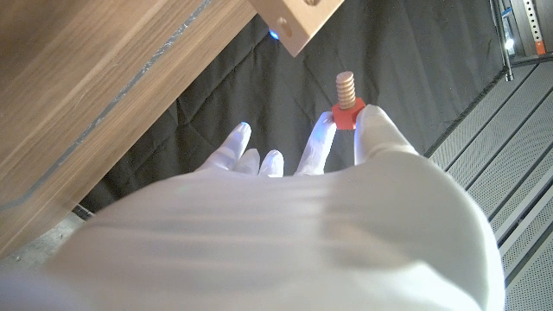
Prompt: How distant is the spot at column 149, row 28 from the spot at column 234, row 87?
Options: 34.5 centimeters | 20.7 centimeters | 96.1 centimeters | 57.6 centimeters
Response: 34.5 centimeters

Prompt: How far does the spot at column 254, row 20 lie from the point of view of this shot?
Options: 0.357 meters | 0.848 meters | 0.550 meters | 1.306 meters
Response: 0.550 meters

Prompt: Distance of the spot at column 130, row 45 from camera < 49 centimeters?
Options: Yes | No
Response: Yes

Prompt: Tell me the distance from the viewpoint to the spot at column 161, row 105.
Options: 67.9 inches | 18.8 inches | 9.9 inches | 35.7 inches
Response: 18.8 inches

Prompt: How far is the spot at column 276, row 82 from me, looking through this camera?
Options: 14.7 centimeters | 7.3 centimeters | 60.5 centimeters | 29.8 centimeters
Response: 60.5 centimeters

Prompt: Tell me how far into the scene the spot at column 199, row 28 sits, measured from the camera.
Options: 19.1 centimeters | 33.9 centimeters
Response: 33.9 centimeters

